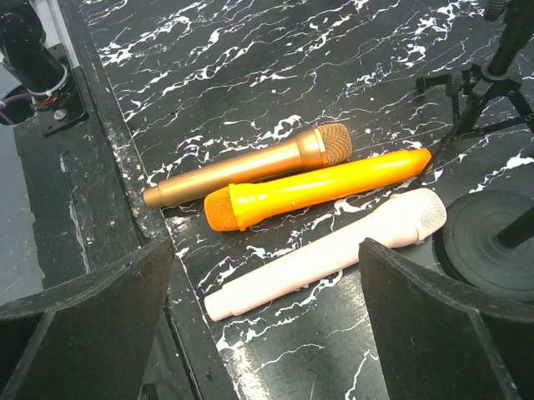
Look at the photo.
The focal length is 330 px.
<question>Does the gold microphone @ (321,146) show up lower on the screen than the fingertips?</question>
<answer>no</answer>
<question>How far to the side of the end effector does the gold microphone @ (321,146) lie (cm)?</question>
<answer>5.6 to the right</answer>
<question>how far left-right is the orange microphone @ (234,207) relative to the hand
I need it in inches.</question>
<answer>1.2 to the left</answer>
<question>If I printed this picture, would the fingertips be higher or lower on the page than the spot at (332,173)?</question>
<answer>lower</answer>
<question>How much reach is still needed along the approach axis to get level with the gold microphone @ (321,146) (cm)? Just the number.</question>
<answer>17.9</answer>
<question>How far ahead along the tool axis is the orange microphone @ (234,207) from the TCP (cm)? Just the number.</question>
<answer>12.0</answer>
